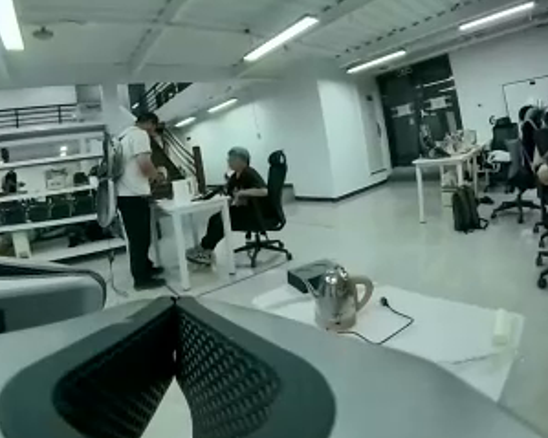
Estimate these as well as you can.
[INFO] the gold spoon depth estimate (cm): not visible
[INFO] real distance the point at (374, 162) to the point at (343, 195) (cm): 128
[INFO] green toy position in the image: not visible
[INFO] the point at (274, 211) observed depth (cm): 289
